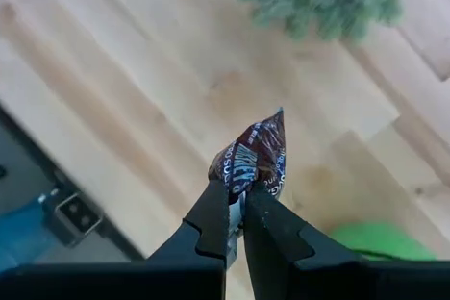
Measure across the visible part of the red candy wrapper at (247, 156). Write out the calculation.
Physical size ≈ 2.8 cm
Edge pixels: (214, 159), (284, 154)
Apparent size = sqrt((284 - 214)^2 + (159 - 154)^2) = 70 px
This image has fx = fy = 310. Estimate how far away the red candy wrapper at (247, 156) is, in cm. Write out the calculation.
Distance from the camera = focal length * physical size / apparent size = 310 * 2.8 / 70 = 12.4 cm
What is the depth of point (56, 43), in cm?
34.1
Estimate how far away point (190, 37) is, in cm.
31.5
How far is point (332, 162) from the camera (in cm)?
31.9
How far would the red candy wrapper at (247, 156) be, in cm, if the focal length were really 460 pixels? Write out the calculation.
Distance from the camera = focal length * physical size / apparent size = 460 * 2.8 / 70 = 18.4 cm
